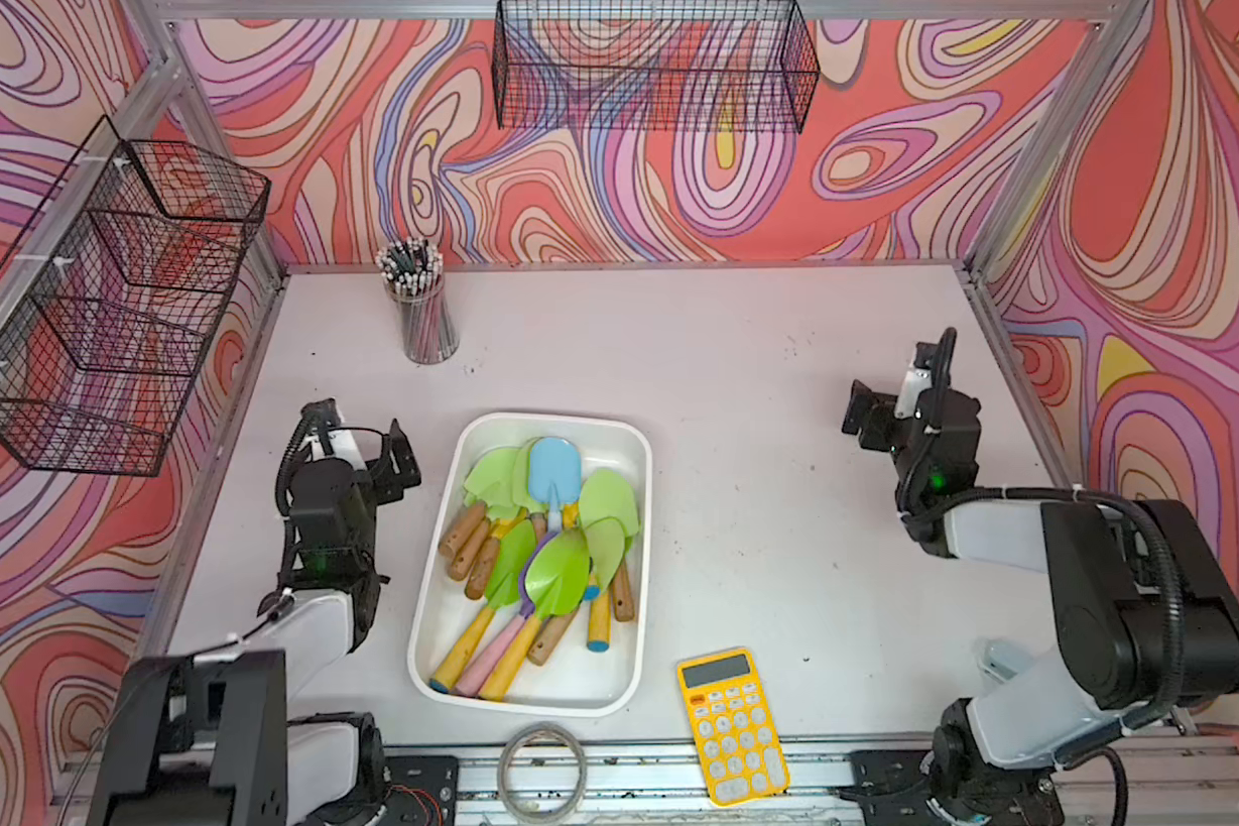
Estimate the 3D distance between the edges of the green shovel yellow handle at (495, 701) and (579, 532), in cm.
19.7
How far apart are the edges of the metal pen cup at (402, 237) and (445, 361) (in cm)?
19.5
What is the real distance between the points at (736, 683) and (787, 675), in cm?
6.4
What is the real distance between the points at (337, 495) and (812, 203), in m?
0.843
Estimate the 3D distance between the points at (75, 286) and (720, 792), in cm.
82.9
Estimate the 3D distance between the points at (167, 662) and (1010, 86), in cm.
115.1
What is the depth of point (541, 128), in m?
1.074
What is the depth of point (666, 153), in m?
1.111
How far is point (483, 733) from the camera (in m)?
0.790
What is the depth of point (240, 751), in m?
0.429
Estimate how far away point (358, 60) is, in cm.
98.9
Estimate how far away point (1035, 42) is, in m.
0.973
